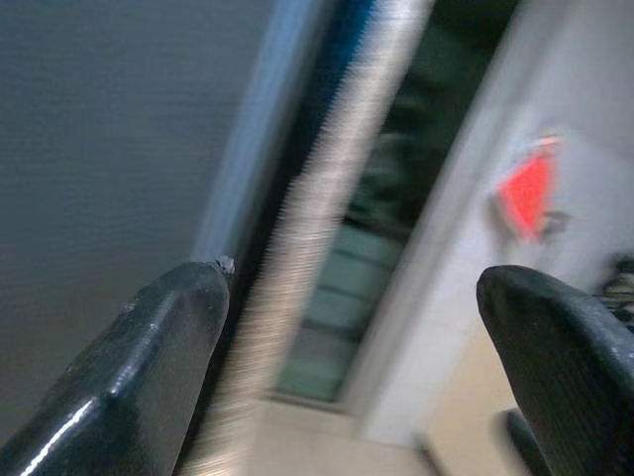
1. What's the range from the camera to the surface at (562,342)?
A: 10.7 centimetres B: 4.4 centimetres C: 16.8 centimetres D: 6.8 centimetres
D
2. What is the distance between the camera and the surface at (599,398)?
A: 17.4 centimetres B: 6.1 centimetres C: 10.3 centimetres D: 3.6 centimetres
B
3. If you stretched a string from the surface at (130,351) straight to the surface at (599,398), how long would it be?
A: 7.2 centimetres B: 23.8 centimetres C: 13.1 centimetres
A
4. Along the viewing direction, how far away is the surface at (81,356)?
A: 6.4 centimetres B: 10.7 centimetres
A
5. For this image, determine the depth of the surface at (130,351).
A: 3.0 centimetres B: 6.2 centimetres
B
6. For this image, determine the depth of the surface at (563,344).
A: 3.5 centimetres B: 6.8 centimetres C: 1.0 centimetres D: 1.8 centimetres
B
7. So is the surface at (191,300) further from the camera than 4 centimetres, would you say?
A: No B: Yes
B
